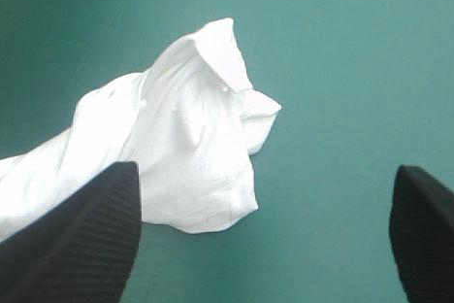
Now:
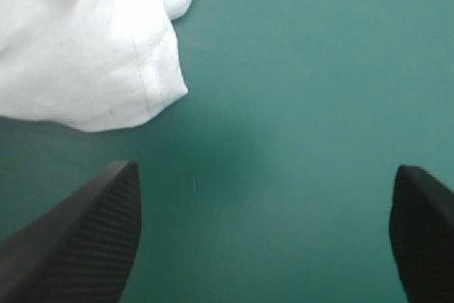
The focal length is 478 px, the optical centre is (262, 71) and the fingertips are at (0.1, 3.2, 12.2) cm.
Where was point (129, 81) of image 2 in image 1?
[221, 200]
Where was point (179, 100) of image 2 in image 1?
[251, 213]
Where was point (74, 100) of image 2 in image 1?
[184, 211]
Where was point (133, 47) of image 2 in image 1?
[225, 177]
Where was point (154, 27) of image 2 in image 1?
[240, 165]
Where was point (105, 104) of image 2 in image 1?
[203, 214]
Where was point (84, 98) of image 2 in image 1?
[191, 210]
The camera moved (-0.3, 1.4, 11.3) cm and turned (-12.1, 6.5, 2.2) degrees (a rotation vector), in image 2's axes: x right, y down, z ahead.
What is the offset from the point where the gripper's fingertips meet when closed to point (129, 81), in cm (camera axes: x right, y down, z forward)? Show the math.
Match in image 1: (221, 200)
Lens distortion: small
Corrected for the turn = (221, 200) rotated by (12.1, -6.5, -2.2) degrees = (171, 100)
Parallax in x = 171 - 129 = 42 px
Pixels from centre = 171 - 262 = -91 px
Depth = (focal length · move right - pixels from centre · move ahead) / parallax = (478 · (-0.3) - (-91) · 11.3) / 42 = (-143.4 - (-1028.3)) / 42 = 884.9 / 42 = 21.1 cm
Right of the camera = (x - centre x) · depth / focal length = (129 - 262) · 21.1 / 478 = -5.9 cm
Down from the camera = (y - centre y) · depth / focal length = (81 - 71) · 21.1 / 478 = 0.4 cm
Offset = (right, down, depth) - fingertips = (-5.9, 0.4, 21.1) - (0.1, 3.2, 12.2) = (-6.0, -2.8, 8.9) cm
Between the fingers? no
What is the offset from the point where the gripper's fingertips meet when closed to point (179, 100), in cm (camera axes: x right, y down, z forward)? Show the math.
Match in image 1: (251, 213)
Lens distortion: small
Corrected for the turn = (251, 213) rotated by (12.1, -6.5, -2.2) degrees = (201, 110)
Parallax in x = 201 - 179 = 22 px
Pixels from centre = 201 - 262 = -61 px
Depth = (focal length · move right - pixels from centre · move ahead) / parallax = (478 · (-0.3) - (-61) · 11.3) / 22 = (-143.4 - (-689.3)) / 22 = 545.9 / 22 = 24.8 cm
Right of the camera = (x - centre x) · depth / focal length = (179 - 262) · 24.8 / 478 = -4.3 cm
Down from the camera = (y - centre y) · depth / focal length = (100 - 71) · 24.8 / 478 = 1.5 cm
Offset = (right, down, depth) - fingertips = (-4.3, 1.5, 24.8) - (0.1, 3.2, 12.2) = (-4.4, -1.7, 12.6) cm
Between the fingers? no
